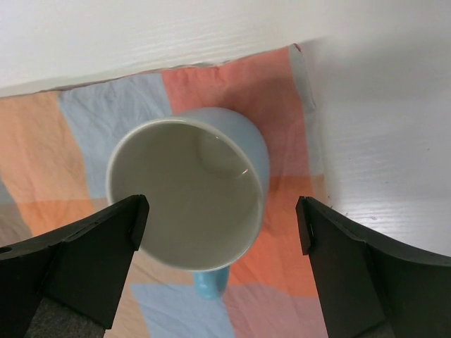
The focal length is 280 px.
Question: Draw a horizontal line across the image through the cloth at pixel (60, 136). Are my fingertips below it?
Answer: yes

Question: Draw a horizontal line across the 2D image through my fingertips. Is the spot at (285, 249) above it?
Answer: no

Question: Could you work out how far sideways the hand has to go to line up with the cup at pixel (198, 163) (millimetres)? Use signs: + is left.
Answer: +22

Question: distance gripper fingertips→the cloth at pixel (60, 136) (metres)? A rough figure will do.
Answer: 0.18

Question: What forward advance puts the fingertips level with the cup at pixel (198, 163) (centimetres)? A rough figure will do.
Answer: 7

